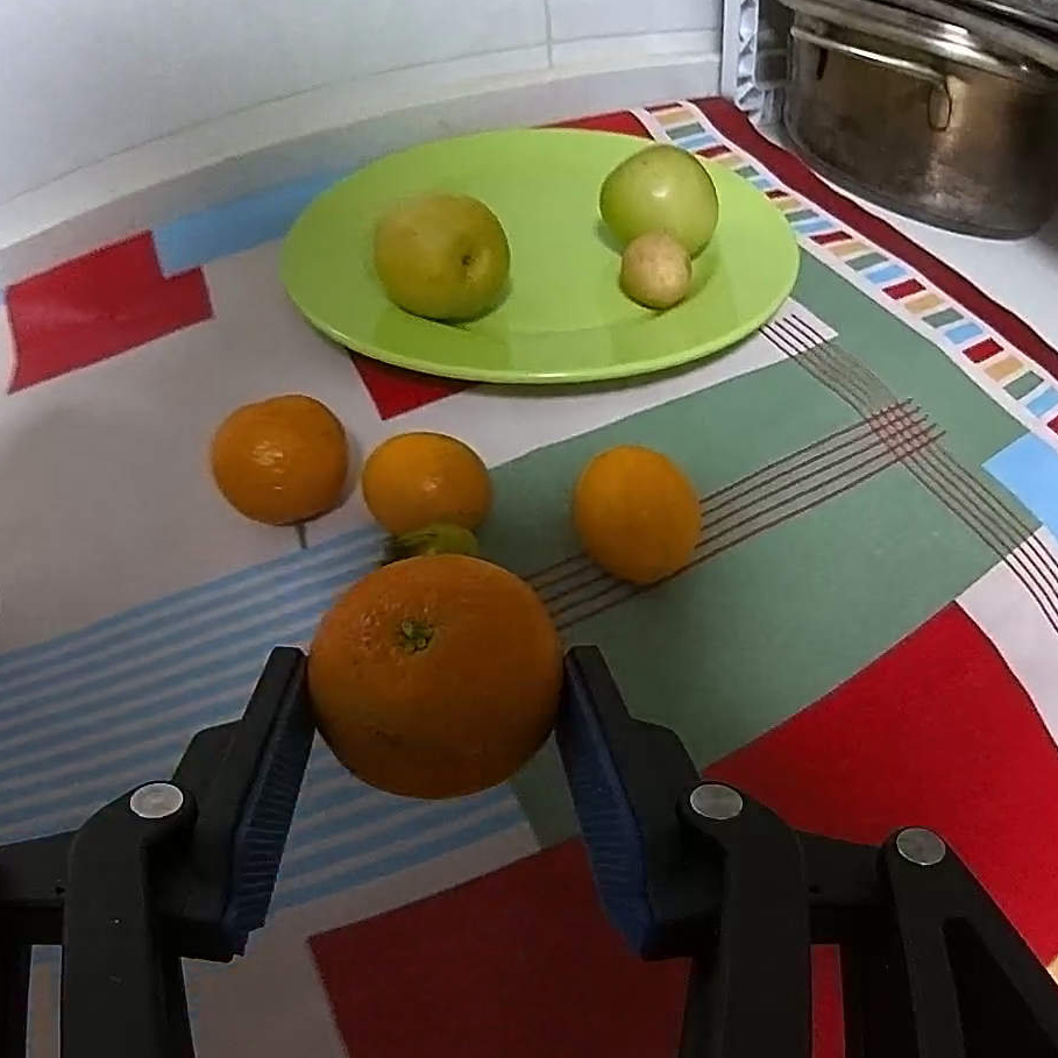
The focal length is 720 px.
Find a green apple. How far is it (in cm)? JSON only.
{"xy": [439, 250], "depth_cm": 24.3}
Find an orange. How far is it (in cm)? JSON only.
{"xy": [433, 666], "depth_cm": 10.1}
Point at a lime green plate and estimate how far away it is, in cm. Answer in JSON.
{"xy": [562, 324], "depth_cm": 26.2}
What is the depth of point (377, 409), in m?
0.248
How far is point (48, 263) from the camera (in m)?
0.332
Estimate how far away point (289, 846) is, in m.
0.147
